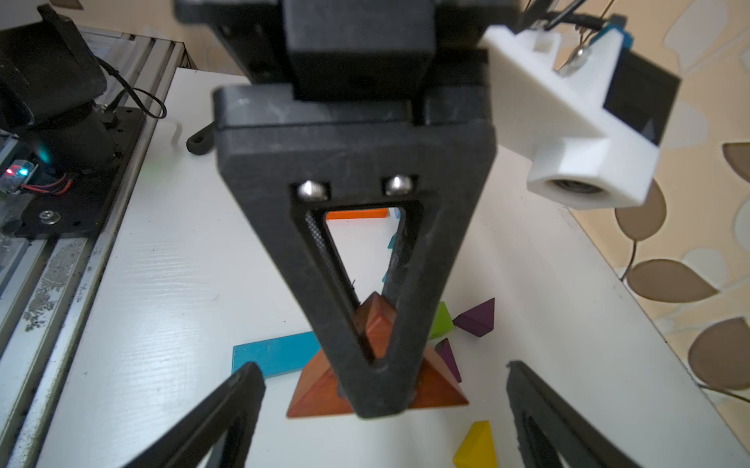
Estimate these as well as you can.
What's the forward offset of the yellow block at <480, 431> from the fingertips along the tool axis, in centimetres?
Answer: I'd say 8.5 centimetres.
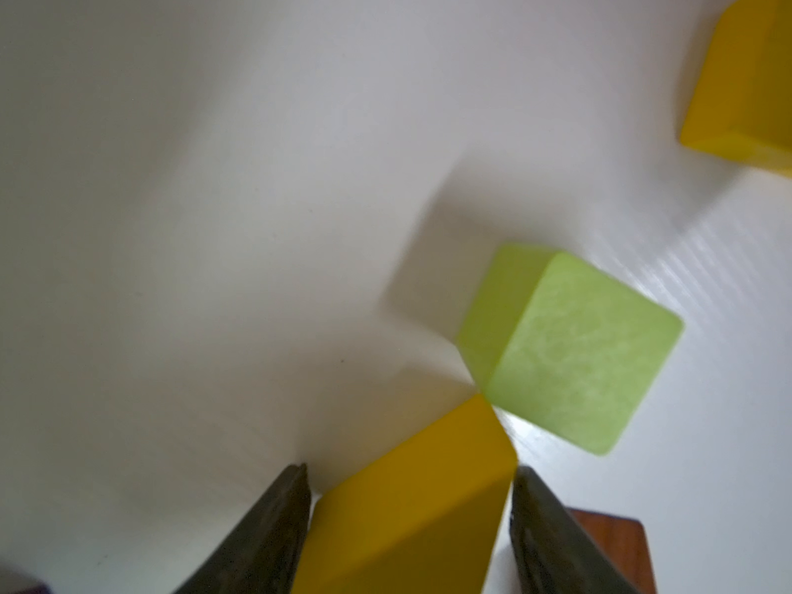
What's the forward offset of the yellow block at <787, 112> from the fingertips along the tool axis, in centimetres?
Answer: I'd say 1.1 centimetres.
